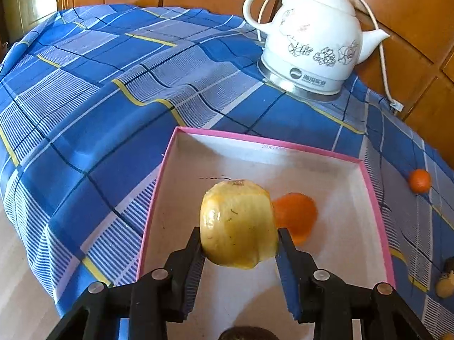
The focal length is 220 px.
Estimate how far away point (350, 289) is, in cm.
6.7
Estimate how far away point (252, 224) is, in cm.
9.8
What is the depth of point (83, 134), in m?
0.179
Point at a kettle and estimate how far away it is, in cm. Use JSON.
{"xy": [315, 43], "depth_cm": 23.9}
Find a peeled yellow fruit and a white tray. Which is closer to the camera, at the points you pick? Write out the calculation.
Peeled yellow fruit: at (238, 230), depth ≈ 9.6 cm
White tray: at (346, 242), depth ≈ 17.5 cm
Comparison: 9.6 < 17.5
Closer to the camera: peeled yellow fruit
